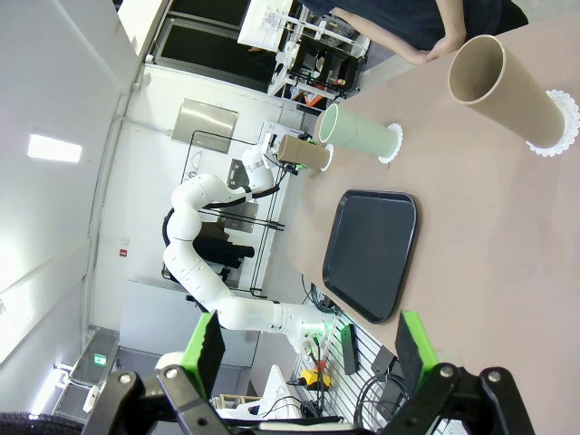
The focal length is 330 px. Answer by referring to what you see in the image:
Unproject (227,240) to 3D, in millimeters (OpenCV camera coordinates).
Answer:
(-863, 178, 4379)

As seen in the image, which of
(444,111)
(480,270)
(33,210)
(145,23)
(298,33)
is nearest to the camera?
(480,270)

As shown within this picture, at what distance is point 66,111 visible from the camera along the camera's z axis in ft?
8.180

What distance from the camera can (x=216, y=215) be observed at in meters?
4.509

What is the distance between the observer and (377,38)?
78.4 centimetres

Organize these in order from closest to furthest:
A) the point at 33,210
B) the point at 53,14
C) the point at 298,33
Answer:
the point at 53,14, the point at 33,210, the point at 298,33

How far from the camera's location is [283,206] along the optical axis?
4.688 meters

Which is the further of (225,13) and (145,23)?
(225,13)

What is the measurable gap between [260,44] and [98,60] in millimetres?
1799

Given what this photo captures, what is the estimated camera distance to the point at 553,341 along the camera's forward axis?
268 millimetres

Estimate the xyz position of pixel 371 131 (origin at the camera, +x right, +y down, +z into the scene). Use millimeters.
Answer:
(171, -205, 660)

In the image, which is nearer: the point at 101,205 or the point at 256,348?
the point at 101,205

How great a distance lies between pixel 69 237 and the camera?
3.212m

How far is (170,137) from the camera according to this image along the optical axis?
424.8cm

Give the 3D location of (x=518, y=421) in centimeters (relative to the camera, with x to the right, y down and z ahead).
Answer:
(6.4, 5.4, 6.2)

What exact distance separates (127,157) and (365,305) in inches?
174.73

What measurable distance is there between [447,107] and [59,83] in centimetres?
309.7

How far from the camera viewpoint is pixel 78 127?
2.855 meters

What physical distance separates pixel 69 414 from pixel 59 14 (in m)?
4.126

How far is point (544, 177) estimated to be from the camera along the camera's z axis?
32.5 cm

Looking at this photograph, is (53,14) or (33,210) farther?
(33,210)

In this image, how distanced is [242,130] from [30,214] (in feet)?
9.955

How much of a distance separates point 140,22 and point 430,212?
15.409 feet
